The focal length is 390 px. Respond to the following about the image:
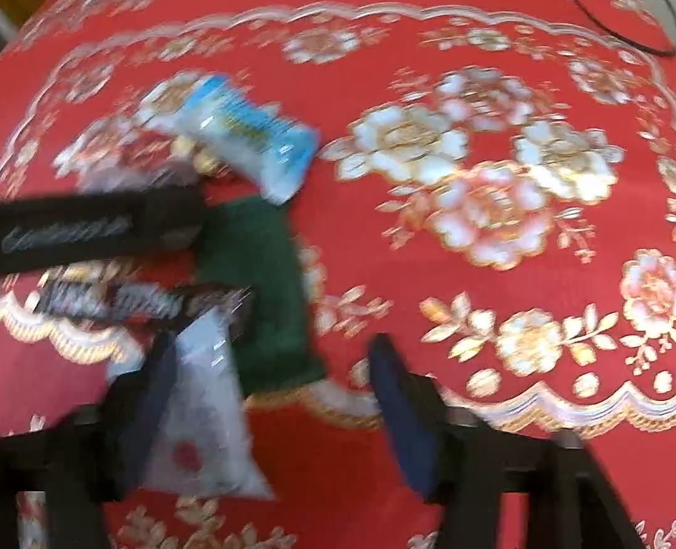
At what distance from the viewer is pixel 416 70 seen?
0.210 metres

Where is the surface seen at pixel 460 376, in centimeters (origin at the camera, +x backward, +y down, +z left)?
(-15.2, 4.2, -5.1)

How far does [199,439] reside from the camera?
0.426 feet

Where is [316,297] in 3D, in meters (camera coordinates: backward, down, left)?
(-0.169, 0.010, 0.009)

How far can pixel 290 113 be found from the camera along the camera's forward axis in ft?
0.680

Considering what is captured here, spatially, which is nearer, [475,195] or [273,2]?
[475,195]

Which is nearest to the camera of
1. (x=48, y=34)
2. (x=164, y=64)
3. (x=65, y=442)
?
(x=65, y=442)

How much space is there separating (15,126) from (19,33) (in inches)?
11.43

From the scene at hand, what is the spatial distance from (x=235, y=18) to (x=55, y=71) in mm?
200

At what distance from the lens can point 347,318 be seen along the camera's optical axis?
0.165 meters

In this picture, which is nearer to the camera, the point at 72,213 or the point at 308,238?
the point at 72,213

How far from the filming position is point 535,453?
0.246ft

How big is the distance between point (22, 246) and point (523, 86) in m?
0.253

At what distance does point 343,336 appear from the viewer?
162 mm

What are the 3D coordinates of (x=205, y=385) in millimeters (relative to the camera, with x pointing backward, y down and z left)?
(-132, 41, 47)

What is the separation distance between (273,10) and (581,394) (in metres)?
0.318

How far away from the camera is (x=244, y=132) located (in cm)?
17.0

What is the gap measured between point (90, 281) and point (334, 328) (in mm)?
136

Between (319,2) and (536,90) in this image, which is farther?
(319,2)

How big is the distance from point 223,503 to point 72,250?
0.407 ft

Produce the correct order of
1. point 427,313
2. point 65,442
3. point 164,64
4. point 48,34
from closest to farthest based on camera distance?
point 65,442
point 427,313
point 164,64
point 48,34

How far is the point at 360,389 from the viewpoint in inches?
6.08

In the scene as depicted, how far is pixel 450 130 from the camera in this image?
0.192 m
